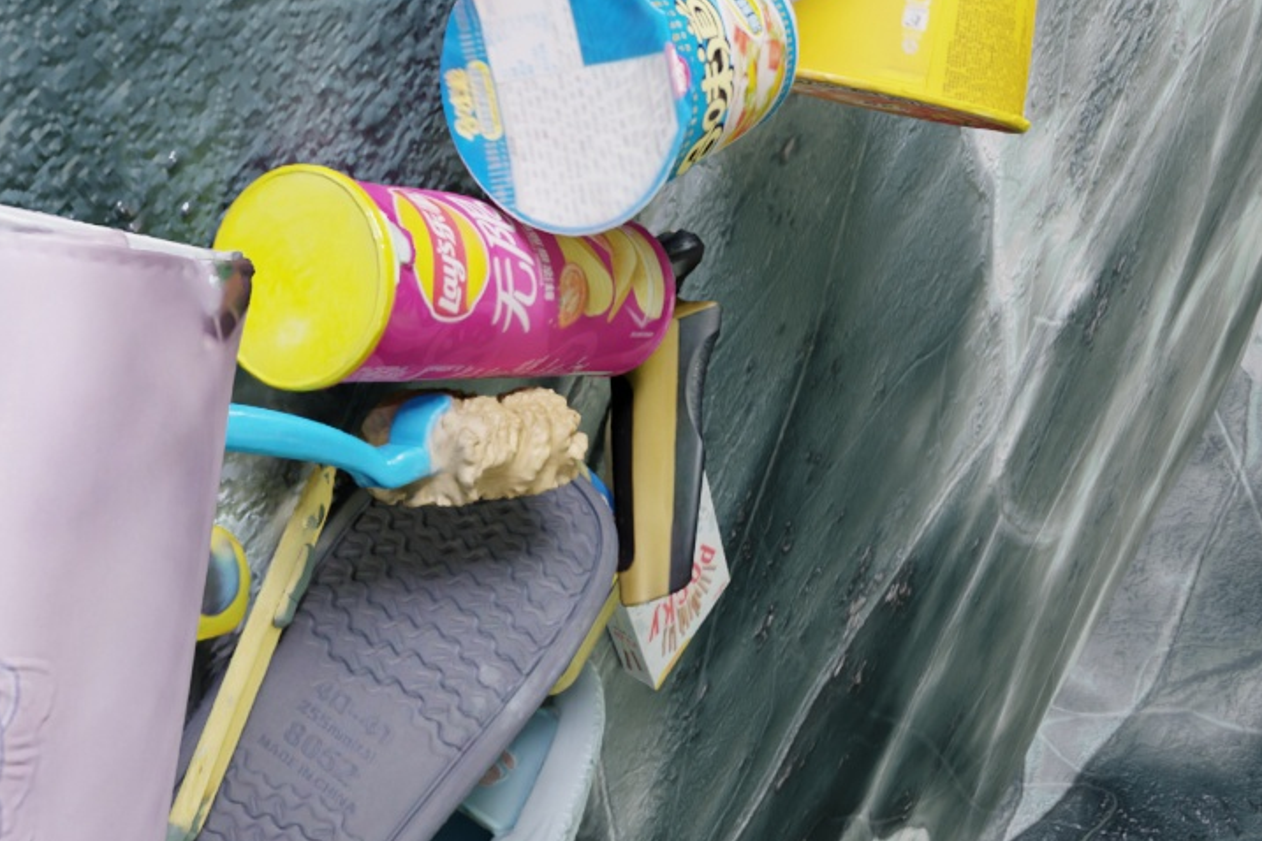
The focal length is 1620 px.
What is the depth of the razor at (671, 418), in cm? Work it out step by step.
Opposite edges: (678, 230), (635, 606)
True size across the view: about 16.9 cm
Size in pixels = sqrt((678 - 635)^2 + (606 - 230)^2) = 378 px
Depth = focal length * true size / size in pixels = 1620 * 16.9 / 378 = 72.4 cm
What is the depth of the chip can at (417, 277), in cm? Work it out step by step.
Opposite edges: (251, 283), (673, 262)
True size across the view: about 15.5 cm
Size in pixels = sqrt((673 - 251)^2 + (283 - 262)^2) = 423 px
Depth = focal length * true size / size in pixels = 1620 * 15.5 / 423 = 59.4 cm
